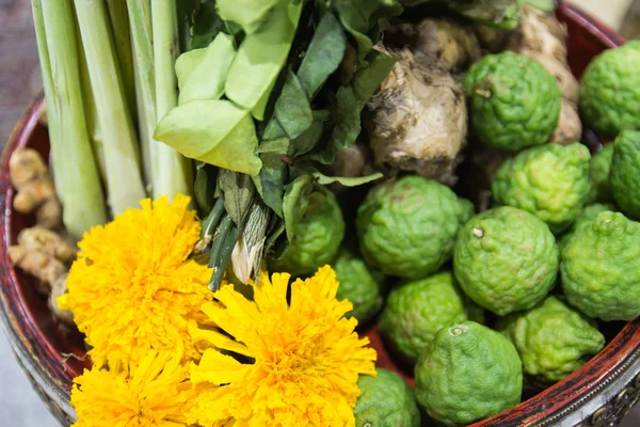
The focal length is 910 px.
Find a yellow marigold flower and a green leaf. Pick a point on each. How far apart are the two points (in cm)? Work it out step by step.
Yellow marigold flower: at (138, 284), depth: about 38.1 cm
Green leaf: at (354, 105), depth: about 37.5 cm
Gap in the image plane: about 11.7 cm
Depth gap = 38.1 - 37.5 = 0.6 cm
Straight-line distance = sqrt(gap in the image plane^2 + depth gap^2) = sqrt(11.7^2 + 0.6^2) = 11.7 cm
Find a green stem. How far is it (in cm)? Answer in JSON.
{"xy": [91, 112], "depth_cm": 43.8}
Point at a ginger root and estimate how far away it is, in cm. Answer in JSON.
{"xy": [555, 61], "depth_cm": 47.0}
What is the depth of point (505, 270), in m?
0.392
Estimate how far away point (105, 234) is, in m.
0.396
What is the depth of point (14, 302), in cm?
42.9
